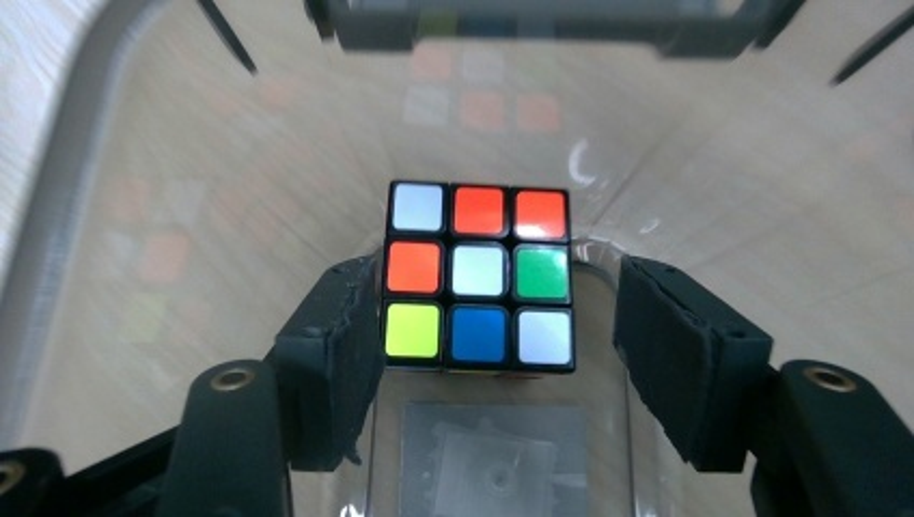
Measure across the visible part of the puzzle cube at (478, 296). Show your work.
Physical span ≈ 5.4 cm
Opposite edges: (478, 186), (478, 369)
Apparent span = 369 - 186 = 183 px
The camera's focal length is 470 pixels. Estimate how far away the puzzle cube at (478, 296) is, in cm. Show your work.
Distance from the camera = focal length · physical span / apparent span = 470 · 5.4 / 183 = 13.9 cm
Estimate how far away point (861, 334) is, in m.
0.192
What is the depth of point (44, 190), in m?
0.214
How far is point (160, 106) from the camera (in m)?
0.224
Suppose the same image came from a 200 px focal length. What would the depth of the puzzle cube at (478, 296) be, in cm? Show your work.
Distance from the camera = focal length · physical span / apparent span = 200 · 5.4 / 183 = 5.9 cm
